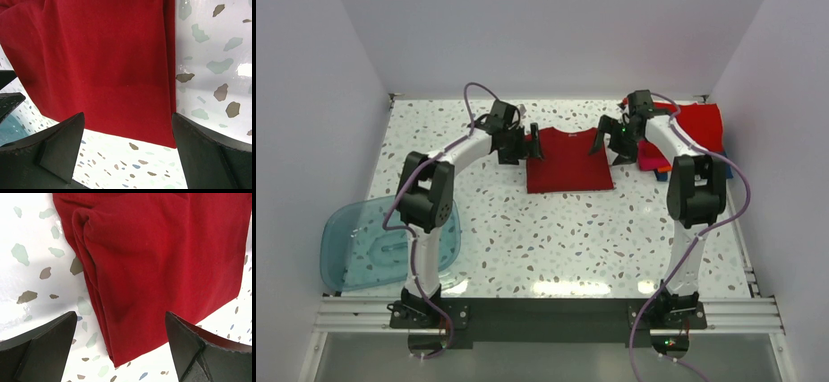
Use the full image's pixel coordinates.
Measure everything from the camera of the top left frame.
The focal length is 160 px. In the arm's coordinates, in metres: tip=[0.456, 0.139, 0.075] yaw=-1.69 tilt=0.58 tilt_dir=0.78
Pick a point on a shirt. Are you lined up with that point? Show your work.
Shirt: at (102, 67)
Spot straight below the gripper: (144, 96)
Offset right in the picture ≈ -0.053 m
Offset up in the picture ≈ 0.029 m
Picture right, in the arm's axes = (cos(yaw), sin(yaw)) = (cos(-1.69), sin(-1.69)) = (-0.119, -0.993)
Picture up, in the arm's axes = (-sin(yaw), cos(yaw)) = (0.993, -0.119)
Move = offset right * picture right + offset up * picture up = -0.053 * (-0.119, -0.993) + 0.029 * (0.993, -0.119) = (0.035, 0.049) m
New position = tip + move = (0.456, 0.139) + (0.035, 0.049) = (0.491, 0.188) m
Distance to move = sqrt(0.035^2 + 0.049^2) = 0.060 m
Lined up (within 0.02 m)? 0.060 >= 0.02, so no
